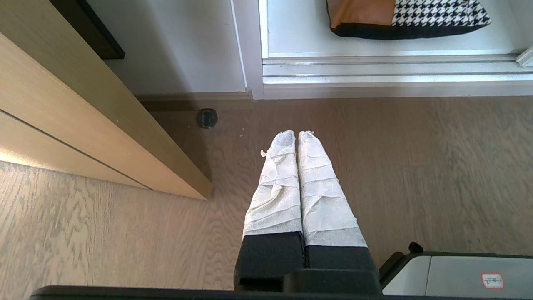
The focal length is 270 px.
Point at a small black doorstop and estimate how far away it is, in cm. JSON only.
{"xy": [207, 118], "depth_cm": 80.6}
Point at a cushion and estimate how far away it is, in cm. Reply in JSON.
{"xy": [404, 18], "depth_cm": 72.0}
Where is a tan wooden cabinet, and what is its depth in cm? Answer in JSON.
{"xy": [83, 125], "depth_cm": 31.1}
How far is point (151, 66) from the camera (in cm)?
64.5
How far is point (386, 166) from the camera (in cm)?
75.9
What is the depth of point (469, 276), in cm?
42.6
